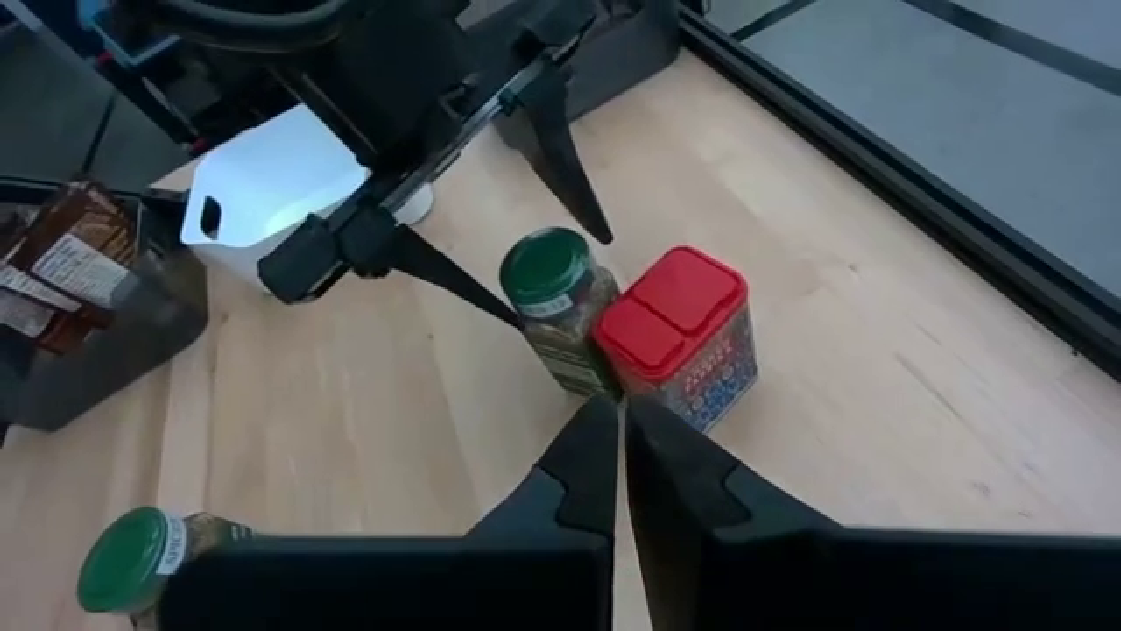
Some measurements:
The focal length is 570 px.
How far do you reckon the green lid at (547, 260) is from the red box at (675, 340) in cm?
Roughly 6.8 cm

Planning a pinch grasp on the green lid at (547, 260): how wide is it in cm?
Roughly 4.3 cm

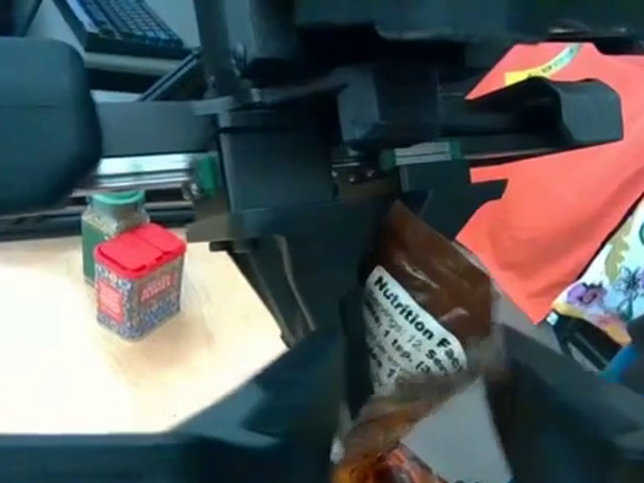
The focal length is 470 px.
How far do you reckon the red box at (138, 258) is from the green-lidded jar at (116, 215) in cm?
Roughly 4.8 cm

